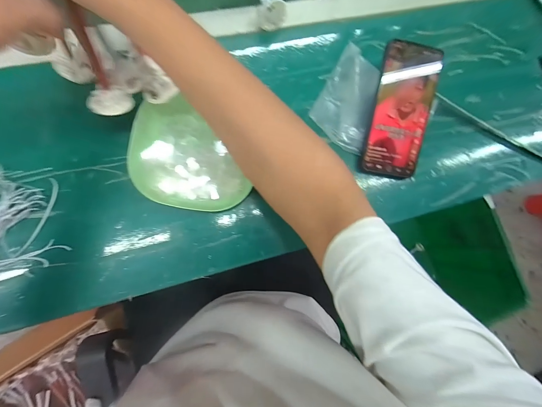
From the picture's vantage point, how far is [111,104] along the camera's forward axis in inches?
9.62

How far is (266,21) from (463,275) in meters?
1.17

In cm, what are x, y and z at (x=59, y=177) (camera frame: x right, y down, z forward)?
(-24.6, -3.0, 27.8)

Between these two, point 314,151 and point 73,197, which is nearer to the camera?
point 314,151

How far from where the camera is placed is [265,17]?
0.32 m

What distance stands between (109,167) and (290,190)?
0.23 meters

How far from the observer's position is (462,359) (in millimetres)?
141

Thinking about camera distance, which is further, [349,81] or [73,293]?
[349,81]

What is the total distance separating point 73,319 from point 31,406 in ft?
0.94

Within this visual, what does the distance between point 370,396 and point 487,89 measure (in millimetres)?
459

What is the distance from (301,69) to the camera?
1.099 feet

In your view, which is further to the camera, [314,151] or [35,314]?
[35,314]

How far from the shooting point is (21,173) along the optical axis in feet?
0.89

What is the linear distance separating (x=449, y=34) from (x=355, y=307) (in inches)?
17.70

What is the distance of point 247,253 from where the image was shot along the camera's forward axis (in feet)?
0.99

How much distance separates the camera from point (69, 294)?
276 mm

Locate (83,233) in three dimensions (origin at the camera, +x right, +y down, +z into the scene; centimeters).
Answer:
(-22.2, 3.5, 28.3)

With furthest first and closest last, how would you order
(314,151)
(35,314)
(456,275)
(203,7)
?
(456,275)
(203,7)
(35,314)
(314,151)

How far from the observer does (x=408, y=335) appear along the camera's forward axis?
6.09 inches

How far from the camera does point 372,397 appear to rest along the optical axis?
164 millimetres

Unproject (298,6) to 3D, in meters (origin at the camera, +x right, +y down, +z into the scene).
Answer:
(0.040, -0.288, 0.349)

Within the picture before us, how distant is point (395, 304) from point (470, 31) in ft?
1.53

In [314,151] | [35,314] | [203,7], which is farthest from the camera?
[203,7]
